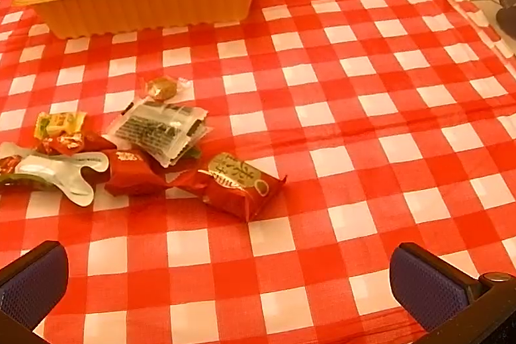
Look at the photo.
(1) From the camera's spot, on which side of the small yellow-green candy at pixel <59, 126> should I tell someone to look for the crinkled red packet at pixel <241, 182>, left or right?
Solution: right
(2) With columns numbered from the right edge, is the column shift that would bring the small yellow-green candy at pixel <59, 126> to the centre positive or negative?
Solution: negative
